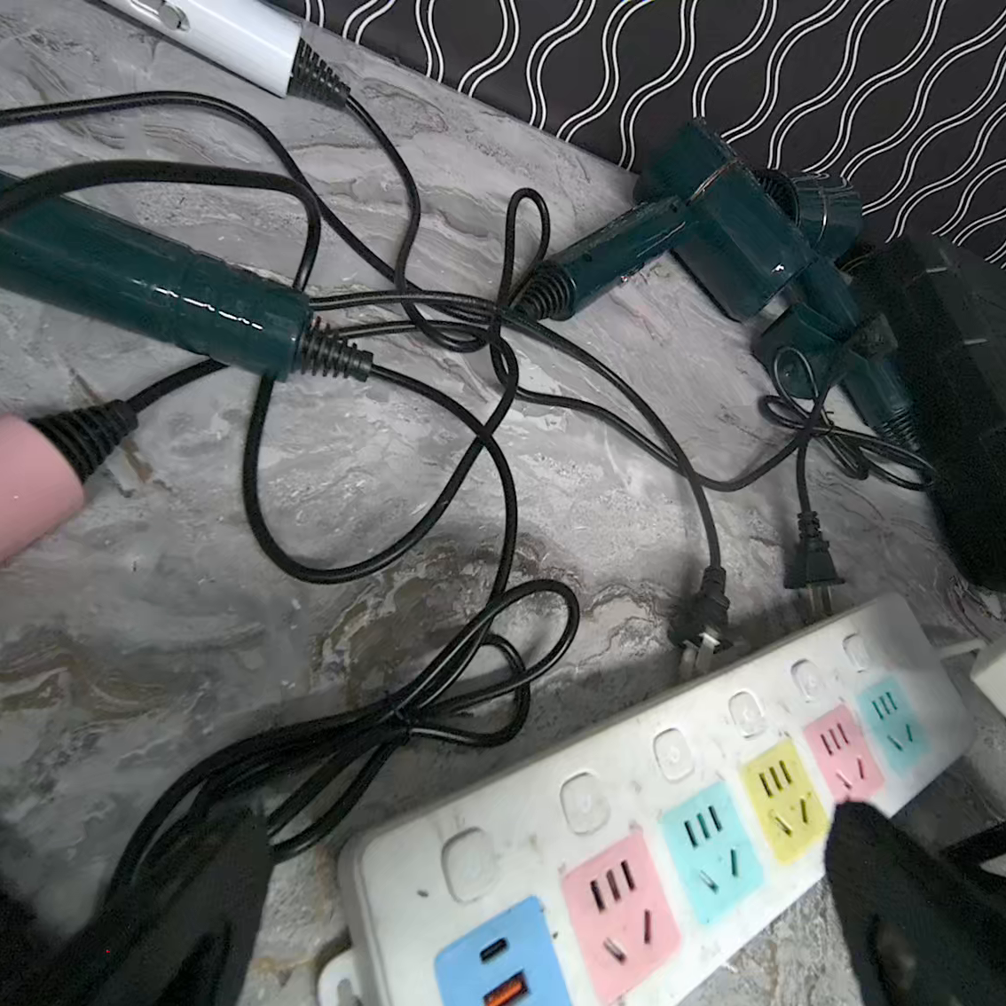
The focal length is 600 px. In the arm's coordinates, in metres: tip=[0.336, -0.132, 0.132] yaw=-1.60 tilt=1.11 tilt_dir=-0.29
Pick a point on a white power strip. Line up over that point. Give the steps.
White power strip: pixel (549, 903)
Going straight down, the gripper lands at: (398, 872)
Error right in the image ≈ 0.045 m
Error up in the image ≈ -0.007 m
Image right, in the arm's axes = (cos(yaw), sin(yaw)) = (cos(-1.60), sin(-1.60)) = (-0.029, -1.000)
Image up, in the arm's axes = (-sin(yaw), cos(yaw)) = (1.000, -0.029)
Move = error right * image right + error up * image up = 0.045 * (-0.029, -1.000) + (-0.007) * (1.000, -0.029) = (-0.008, -0.045) m
Goal = tip + move = (0.336, -0.132) + (-0.008, -0.045) = (0.328, -0.177) m
Distance to move = sqrt((-0.008)^2 + (-0.045)^2) = 0.046 m
Lined up already (within 0.02 m)? 0.046 >= 0.02, so no
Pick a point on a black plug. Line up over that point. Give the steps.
Black plug: pixel (809, 574)
Going straight down, the gripper lands at: (398, 872)
Error right in the image ≈ 0.208 m
Error up in the image ≈ 0.137 m
Image right, in the arm's axes = (cos(yaw), sin(yaw)) = (cos(-1.60), sin(-1.60)) = (-0.029, -1.000)
Image up, in the arm's axes = (-sin(yaw), cos(yaw)) = (1.000, -0.029)
Move = error right * image right + error up * image up = 0.208 * (-0.029, -1.000) + 0.137 * (1.000, -0.029) = (0.131, -0.212) m
Goal = tip + move = (0.336, -0.132) + (0.131, -0.212) = (0.467, -0.344) m
Distance to move = sqrt(0.131^2 + (-0.212)^2) = 0.249 m
Lined up already (within 0.02 m)? 0.249 >= 0.02, so no
